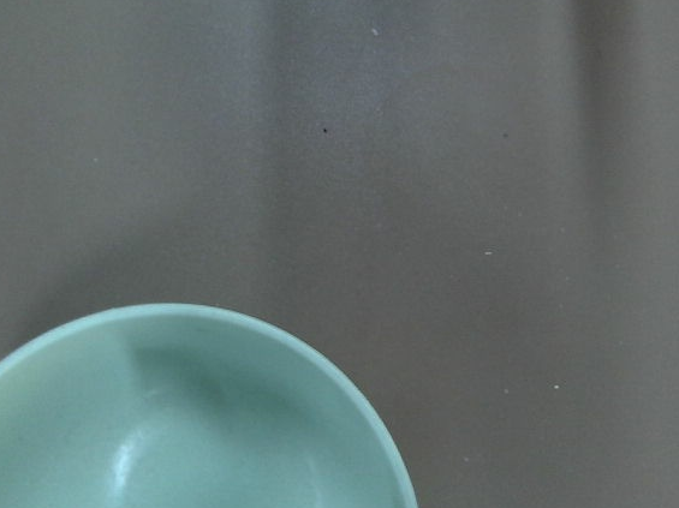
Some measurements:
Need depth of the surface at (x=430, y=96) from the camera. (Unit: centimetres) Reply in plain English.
In this image, the depth of the surface at (x=430, y=96) is roughly 21.3cm.

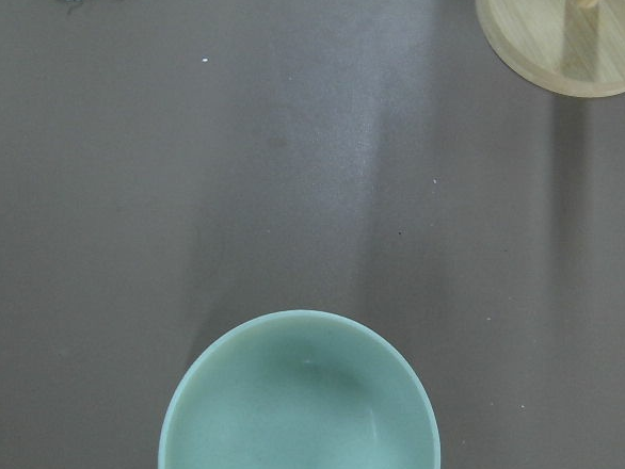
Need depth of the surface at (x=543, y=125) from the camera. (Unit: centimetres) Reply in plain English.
In this image, the depth of the surface at (x=543, y=125) is roughly 34.4cm.

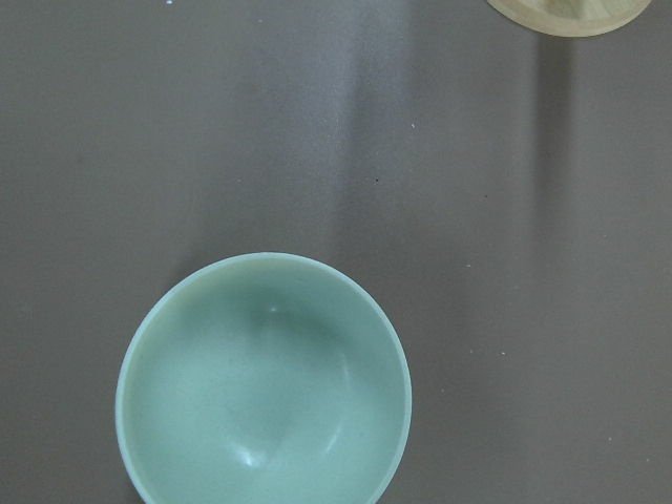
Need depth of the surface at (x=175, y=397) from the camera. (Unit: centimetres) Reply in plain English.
In this image, the depth of the surface at (x=175, y=397) is roughly 25.5cm.

